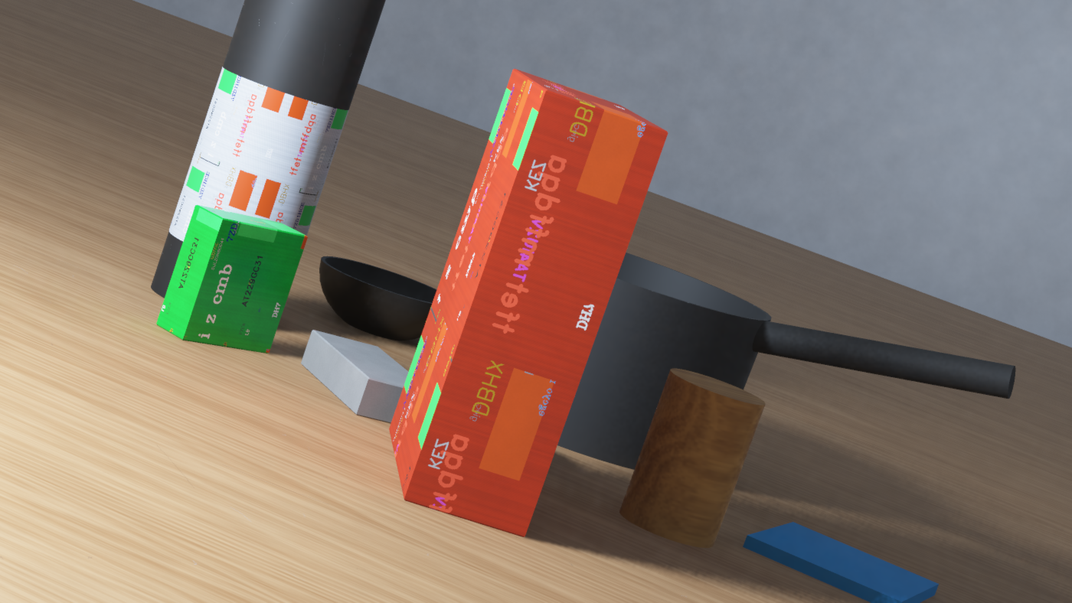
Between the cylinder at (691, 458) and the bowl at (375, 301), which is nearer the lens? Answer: The cylinder is in front.
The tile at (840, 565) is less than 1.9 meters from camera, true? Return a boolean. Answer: True
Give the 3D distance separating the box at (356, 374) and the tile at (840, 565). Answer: Around 0.31 meters, point to point.
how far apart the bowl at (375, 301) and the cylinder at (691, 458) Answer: That's roughly 0.38 meters.
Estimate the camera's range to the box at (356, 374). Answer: Roughly 1.34 meters.
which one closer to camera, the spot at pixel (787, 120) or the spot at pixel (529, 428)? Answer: The spot at pixel (529, 428).
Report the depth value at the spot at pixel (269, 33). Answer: Roughly 1.46 meters.
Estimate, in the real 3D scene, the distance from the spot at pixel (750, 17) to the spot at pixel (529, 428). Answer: Approximately 3.14 meters.
